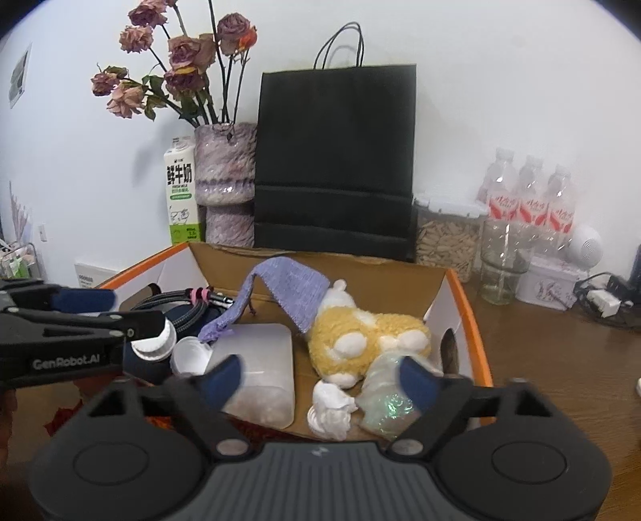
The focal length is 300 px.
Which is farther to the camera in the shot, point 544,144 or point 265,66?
point 265,66

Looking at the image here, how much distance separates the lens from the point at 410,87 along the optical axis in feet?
1.072

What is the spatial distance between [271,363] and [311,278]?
0.343ft

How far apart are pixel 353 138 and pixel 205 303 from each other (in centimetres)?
30.5

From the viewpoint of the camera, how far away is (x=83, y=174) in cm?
74.0

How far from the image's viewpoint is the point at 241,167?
1.544ft

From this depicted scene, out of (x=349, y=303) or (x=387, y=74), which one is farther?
(x=387, y=74)

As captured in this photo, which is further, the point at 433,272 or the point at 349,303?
the point at 433,272

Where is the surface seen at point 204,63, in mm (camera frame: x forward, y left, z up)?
(331, 179, 343)

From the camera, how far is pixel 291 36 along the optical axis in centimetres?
42.5

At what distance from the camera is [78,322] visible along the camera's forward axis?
10.0 centimetres

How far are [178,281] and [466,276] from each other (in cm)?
41.5

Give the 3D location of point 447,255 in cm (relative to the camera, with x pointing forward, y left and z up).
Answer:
(42.6, -19.2, 5.2)

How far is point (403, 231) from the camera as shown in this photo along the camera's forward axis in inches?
16.64

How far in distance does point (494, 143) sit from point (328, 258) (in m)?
0.383

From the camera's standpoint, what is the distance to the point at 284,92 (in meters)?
0.394

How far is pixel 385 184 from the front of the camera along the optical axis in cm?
40.3
